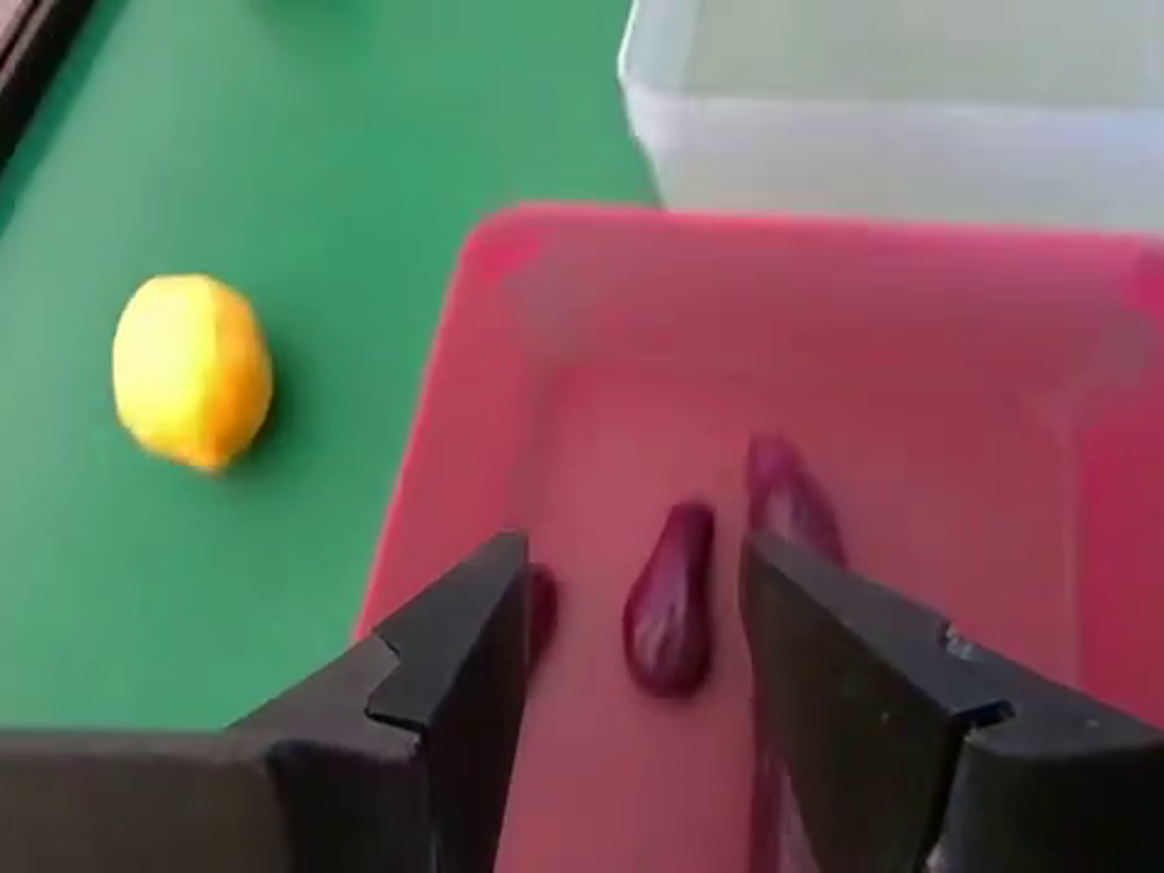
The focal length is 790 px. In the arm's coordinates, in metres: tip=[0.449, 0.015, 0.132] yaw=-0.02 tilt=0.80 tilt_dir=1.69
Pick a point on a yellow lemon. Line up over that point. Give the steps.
Yellow lemon: pixel (187, 350)
Where the gripper would land: (670, 702)
Gap right in the picture ~ -0.146 m
Gap up in the picture ~ 0.107 m
Picture right, in the arm's axes = (cos(yaw), sin(yaw)) = (cos(-0.02), sin(-0.02)) = (1.000, -0.020)
Picture up, in the arm's axes = (-sin(yaw), cos(yaw)) = (0.020, 1.000)
Move = gap right * picture right + gap up * picture up = -0.146 * (1.000, -0.020) + 0.107 * (0.020, 1.000) = (-0.144, 0.110) m
Target = tip + move = (0.449, 0.015) + (-0.144, 0.110) = (0.305, 0.125) m
Distance to move = sqrt((-0.144)**2 + 0.110**2) = 0.181 m
Lined up already (within 0.02 m)? 0.181 >= 0.02, so no
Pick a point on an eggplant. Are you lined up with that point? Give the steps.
Eggplant: pixel (668, 641)
Where the gripper would land: (670, 702)
Gap right in the picture ~ 0.001 m
Gap up in the picture ~ 0.014 m
Picture right, in the arm's axes = (cos(yaw), sin(yaw)) = (cos(-0.02), sin(-0.02)) = (1.000, -0.020)
Picture up, in the arm's axes = (-sin(yaw), cos(yaw)) = (0.020, 1.000)
Move = gap right * picture right + gap up * picture up = 0.001 * (1.000, -0.020) + 0.014 * (0.020, 1.000) = (0.001, 0.014) m
Target = tip + move = (0.449, 0.015) + (0.001, 0.014) = (0.450, 0.029) m
Distance to move = sqrt(0.001**2 + 0.014**2) = 0.014 m
Lined up (within 0.02 m)? 0.014 < 0.02, so yes
